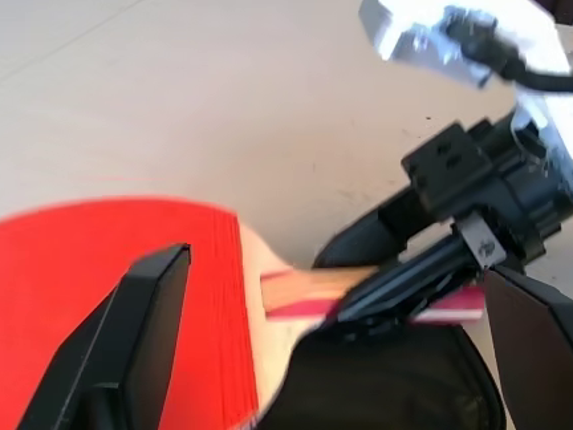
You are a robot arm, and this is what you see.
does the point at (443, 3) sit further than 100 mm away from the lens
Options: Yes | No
Yes
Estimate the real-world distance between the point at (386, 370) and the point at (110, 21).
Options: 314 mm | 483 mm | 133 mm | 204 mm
483 mm
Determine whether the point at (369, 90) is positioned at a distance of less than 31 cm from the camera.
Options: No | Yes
No
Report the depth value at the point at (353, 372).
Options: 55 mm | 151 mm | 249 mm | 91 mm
249 mm
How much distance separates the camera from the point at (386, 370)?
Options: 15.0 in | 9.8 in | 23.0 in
9.8 in
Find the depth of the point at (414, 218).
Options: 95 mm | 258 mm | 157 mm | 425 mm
258 mm
